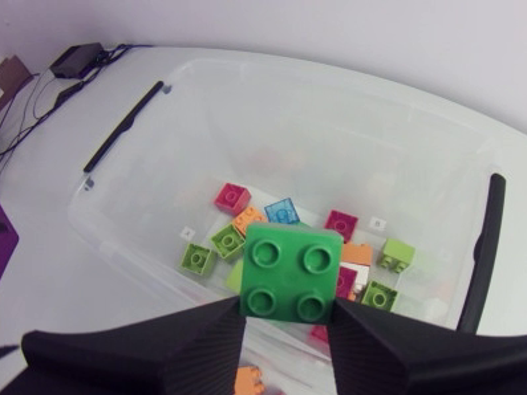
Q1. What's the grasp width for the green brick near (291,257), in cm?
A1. approx. 2.9 cm

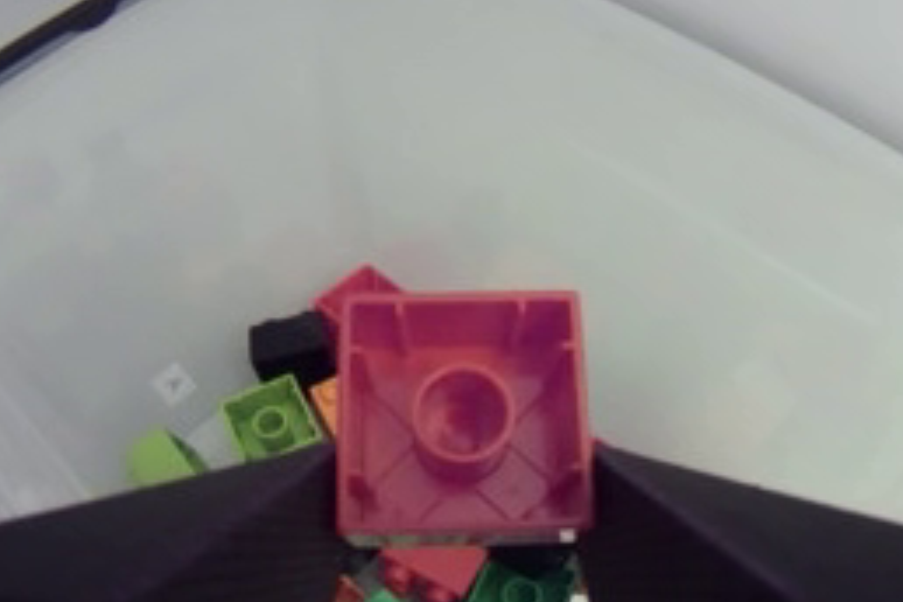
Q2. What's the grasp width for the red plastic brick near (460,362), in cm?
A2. approx. 3.0 cm

